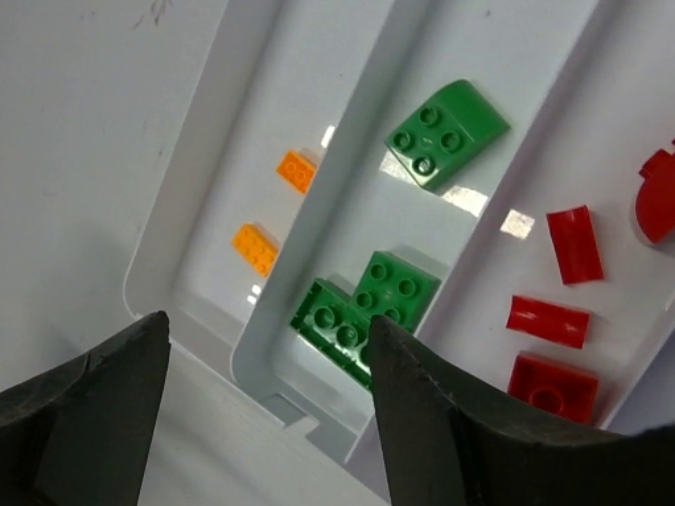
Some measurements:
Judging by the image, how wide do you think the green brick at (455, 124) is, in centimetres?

3.3

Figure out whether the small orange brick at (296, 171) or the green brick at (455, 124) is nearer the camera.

green brick

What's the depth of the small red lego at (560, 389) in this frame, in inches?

8.4

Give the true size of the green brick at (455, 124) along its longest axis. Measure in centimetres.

4.8

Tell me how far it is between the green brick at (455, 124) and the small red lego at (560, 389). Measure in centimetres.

12.4

